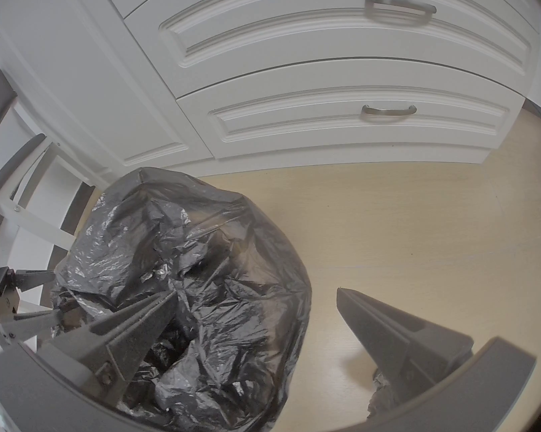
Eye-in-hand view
What's the as-the-crow-flies distance from the point at [100, 170] to the point at [308, 337] in inches? Roughly is fine.
34 inches

depth of the point at [322, 153]
Report lengths in inches. Roughly is fine.
16 inches

For this image, is the camera closer to the point at [307, 246] or not, when compared with the point at [308, 337]? Write 1 for yes and 0 for no.
0

Can you tell how far the point at [241, 111] is from the camera in inches? Roughly is fine.
12 inches

What is the Euclidean distance between the point at [404, 269] and the point at [241, 111] in inches? Roughly is fine.
17 inches

the point at [404, 269] further than 5 inches from cam
Write 1 for yes and 0 for no.
1

Is the point at [371, 253] nearer to the camera than the point at [100, 170], or the other way round?
the point at [371, 253]

